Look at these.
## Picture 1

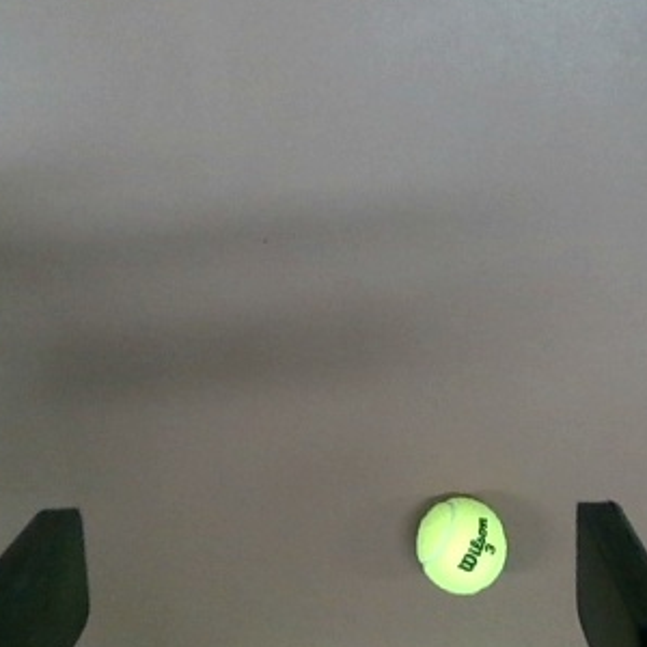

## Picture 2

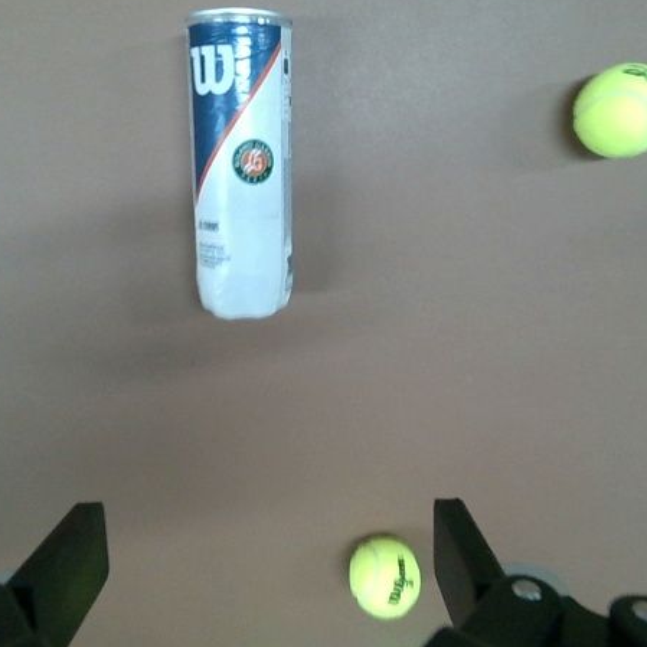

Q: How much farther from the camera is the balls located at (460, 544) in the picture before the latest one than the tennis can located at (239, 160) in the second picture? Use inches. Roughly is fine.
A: 9 in
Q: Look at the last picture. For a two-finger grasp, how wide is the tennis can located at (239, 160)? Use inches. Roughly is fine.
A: 3 in
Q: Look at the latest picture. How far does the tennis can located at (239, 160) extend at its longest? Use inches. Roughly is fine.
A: 8 in
